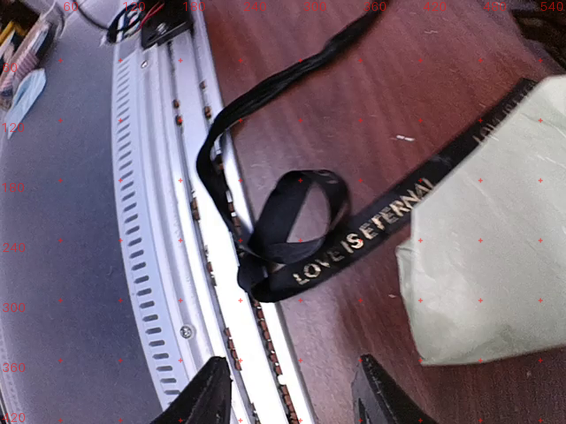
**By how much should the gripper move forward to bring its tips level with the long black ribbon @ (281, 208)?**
129 millimeters

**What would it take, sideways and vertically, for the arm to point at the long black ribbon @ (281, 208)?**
6 millimeters left, then 4 millimeters up

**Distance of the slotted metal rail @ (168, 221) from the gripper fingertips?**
179 millimeters

